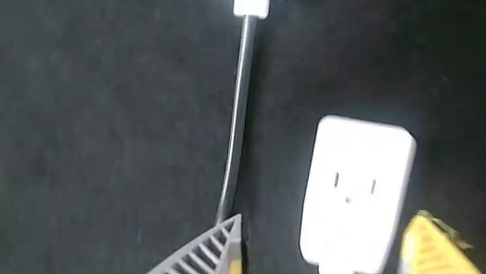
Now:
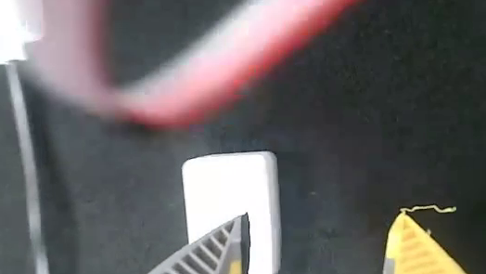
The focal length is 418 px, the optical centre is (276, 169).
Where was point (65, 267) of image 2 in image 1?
hidden
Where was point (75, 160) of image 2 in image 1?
[284, 147]
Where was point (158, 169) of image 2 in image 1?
hidden
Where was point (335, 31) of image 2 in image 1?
out of view
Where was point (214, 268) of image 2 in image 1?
on the gripper
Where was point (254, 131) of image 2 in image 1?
out of view
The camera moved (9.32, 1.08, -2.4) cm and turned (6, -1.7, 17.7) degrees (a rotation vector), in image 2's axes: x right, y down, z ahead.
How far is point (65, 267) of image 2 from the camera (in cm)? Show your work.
Match in image 1: hidden, so can't triangulate
Estimated depth ≈ 18.6 cm
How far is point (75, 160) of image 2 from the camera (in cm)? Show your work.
Match in image 1: (284, 147)
Lens distortion: small
Corrected for the turn = (284, 147) rotated by (-6, 1.7, -17.7) degrees = (296, 187)
Parallax in x = 296 - 75 = 221 px
Pixels from centre = 296 - 276 = 20 px
Depth = (focal length * move right - pixels from centre * move ahead) / parallax = (418 * 9.32 - 20 * (-2.4)) / 221 = (3895.76 - (-48)) / 221 = 3943.76 / 221 = 17.8 cm
